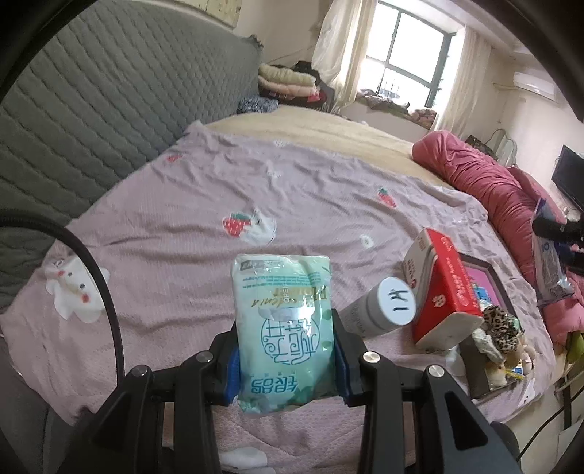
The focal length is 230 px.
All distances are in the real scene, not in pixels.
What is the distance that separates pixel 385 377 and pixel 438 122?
10.984ft

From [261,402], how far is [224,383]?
0.023 meters

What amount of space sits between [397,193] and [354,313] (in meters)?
0.508

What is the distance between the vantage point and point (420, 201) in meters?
0.594

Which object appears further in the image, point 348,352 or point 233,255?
point 233,255

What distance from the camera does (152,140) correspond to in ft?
1.671

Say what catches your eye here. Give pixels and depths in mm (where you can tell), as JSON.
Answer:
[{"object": "box", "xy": [485, 270]}, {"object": "grey quilted headboard", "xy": [91, 102]}, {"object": "pale green wet-wipe pack", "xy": [283, 328], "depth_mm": 90}, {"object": "pink strawberry-print sheet", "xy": [256, 190], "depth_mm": 455}, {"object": "rolled red quilt", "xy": [485, 182]}, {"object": "white bottle", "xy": [383, 306], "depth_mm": 181}]

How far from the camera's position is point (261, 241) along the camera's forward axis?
0.337 m

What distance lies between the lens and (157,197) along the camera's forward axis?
364 millimetres

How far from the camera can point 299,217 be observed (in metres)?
0.421

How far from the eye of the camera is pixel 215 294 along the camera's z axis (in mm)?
259

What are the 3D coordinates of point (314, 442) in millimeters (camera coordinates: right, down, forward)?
(25, 186, 162)

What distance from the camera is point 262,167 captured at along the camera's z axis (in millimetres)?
531

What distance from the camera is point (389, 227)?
0.458m

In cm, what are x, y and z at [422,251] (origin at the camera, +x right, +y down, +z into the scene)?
(21.5, -0.4, 31.6)

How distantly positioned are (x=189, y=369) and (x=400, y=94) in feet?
13.333

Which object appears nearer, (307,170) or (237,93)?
(307,170)

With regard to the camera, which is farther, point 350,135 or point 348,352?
point 350,135
